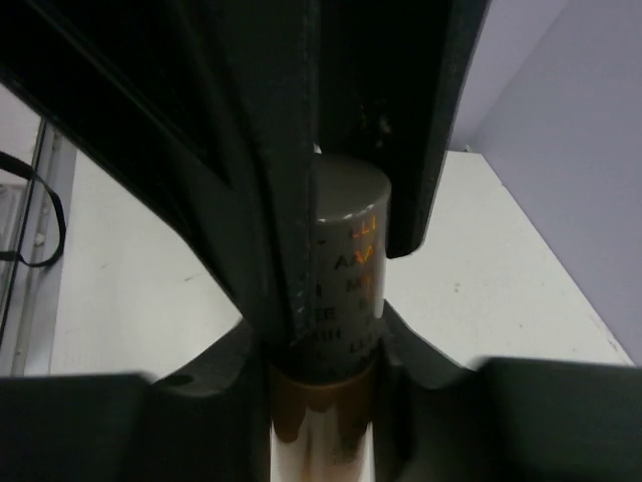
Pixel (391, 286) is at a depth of forty-nine centimetres.
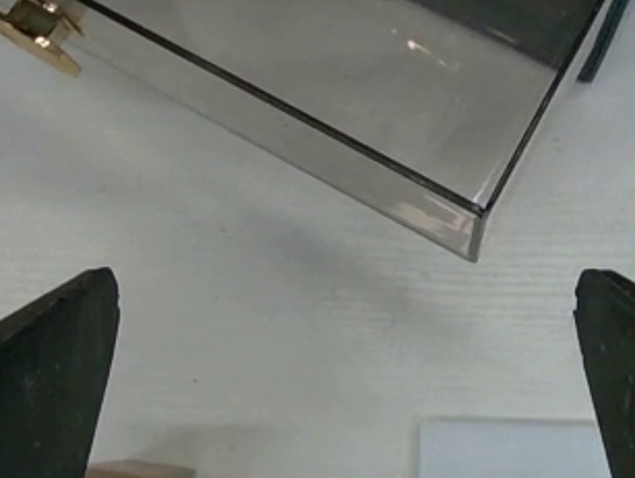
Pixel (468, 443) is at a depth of thirty-three centimetres.
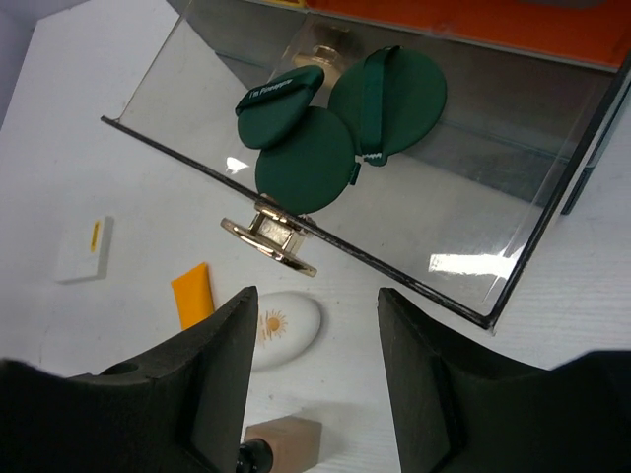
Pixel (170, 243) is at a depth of forty-three centimetres.
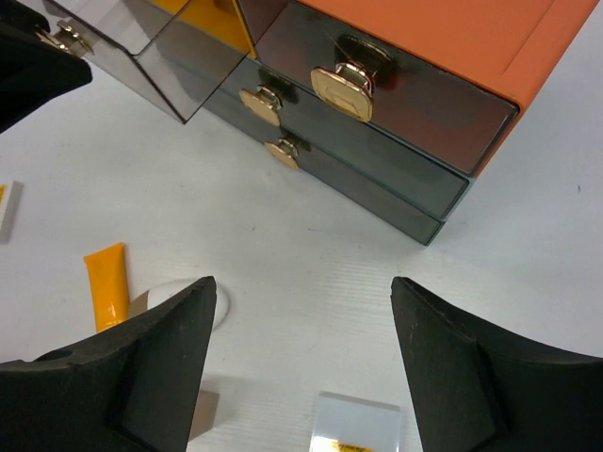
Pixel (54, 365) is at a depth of six centimetres.
